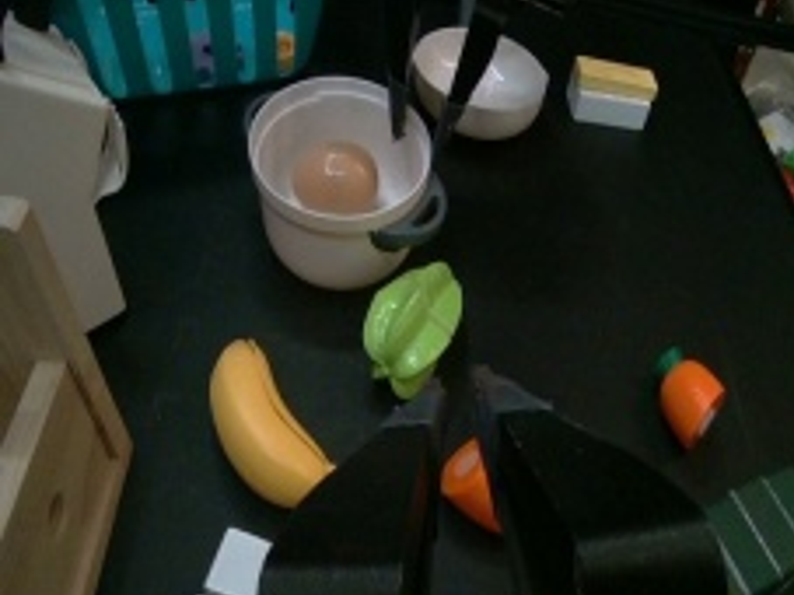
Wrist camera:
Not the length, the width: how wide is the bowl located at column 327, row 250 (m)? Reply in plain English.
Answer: It measures about 0.107m.
